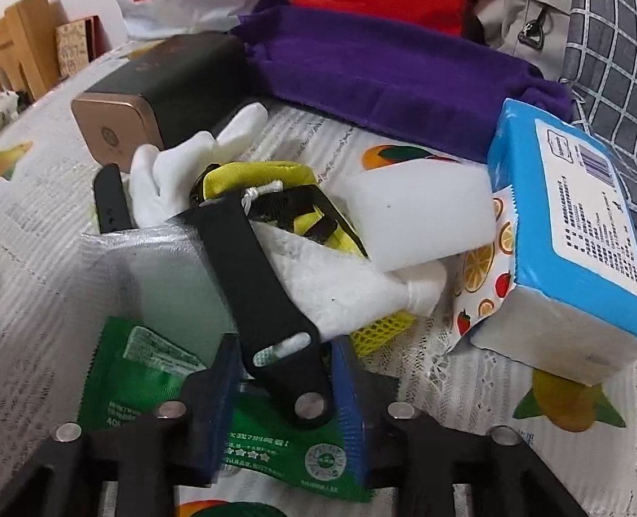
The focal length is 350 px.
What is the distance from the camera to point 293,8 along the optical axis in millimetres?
369

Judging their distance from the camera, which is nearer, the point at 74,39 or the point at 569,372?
the point at 569,372

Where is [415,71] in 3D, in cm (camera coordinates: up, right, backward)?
(19.8, 10.8, -32.2)

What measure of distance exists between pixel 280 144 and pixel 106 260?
0.498ft

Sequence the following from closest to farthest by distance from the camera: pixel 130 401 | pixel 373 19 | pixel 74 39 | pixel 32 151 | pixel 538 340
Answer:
1. pixel 130 401
2. pixel 538 340
3. pixel 32 151
4. pixel 373 19
5. pixel 74 39

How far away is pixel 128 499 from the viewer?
0.042 meters

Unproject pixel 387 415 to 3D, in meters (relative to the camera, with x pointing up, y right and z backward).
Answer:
(-0.036, 0.016, -0.074)

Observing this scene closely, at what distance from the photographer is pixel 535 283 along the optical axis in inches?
4.31

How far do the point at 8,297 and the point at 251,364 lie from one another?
17.7cm

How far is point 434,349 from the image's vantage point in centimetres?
15.3

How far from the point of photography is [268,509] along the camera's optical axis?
109 mm

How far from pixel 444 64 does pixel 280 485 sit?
41.5 centimetres

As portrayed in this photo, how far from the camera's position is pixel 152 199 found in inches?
5.67

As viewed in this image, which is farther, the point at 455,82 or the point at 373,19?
the point at 373,19

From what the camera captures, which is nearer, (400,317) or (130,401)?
(130,401)

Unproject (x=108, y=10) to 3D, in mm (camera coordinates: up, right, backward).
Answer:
(583, -471, -540)

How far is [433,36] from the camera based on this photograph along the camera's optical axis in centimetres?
33.7

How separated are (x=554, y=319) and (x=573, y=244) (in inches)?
1.32

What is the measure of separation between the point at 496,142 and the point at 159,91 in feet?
0.723

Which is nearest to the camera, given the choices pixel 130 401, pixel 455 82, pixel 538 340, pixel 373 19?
pixel 130 401

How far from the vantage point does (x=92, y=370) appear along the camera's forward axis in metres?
0.111

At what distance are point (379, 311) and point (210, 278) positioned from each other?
0.063 metres

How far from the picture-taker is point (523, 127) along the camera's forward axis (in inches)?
6.65
